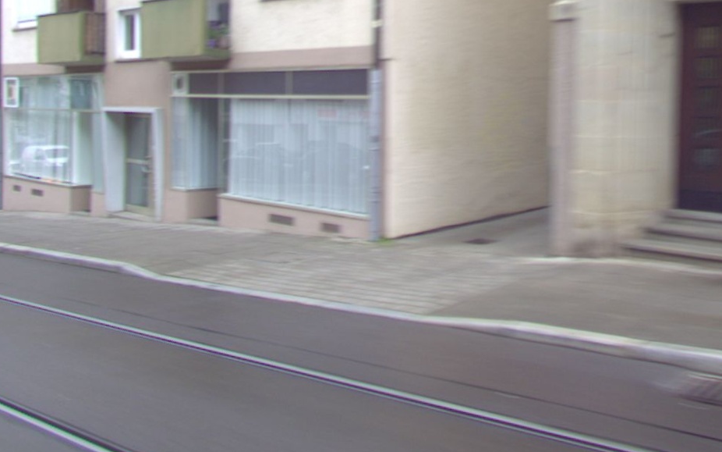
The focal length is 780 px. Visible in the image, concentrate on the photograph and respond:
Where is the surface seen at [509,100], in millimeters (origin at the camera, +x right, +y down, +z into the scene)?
(2499, -2038, 12833)

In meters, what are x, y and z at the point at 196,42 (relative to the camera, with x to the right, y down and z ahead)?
(-2.74, -3.01, 13.42)

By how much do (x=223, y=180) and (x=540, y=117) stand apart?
632cm

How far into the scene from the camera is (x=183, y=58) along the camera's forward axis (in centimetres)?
1428

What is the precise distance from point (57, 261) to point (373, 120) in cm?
476

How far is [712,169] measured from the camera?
8.44 m

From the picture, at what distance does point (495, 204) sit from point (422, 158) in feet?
6.53

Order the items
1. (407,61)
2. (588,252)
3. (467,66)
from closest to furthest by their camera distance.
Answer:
(588,252) < (407,61) < (467,66)

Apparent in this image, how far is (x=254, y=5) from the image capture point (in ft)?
43.1

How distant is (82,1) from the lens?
61.4ft

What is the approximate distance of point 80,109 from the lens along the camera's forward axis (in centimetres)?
1829

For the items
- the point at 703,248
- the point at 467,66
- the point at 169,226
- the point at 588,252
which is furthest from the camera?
the point at 169,226

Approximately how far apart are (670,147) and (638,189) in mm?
652

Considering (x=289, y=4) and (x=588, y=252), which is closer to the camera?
(x=588, y=252)

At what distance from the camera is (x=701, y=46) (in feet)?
27.4

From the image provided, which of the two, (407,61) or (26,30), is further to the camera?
(26,30)

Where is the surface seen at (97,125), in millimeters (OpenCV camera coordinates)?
(-5599, -2163, 17723)

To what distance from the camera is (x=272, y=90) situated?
1298 centimetres

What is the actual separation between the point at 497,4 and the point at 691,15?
442 centimetres

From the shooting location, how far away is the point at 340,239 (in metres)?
11.6

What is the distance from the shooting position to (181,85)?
14.9 m

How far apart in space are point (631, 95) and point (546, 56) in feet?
17.7
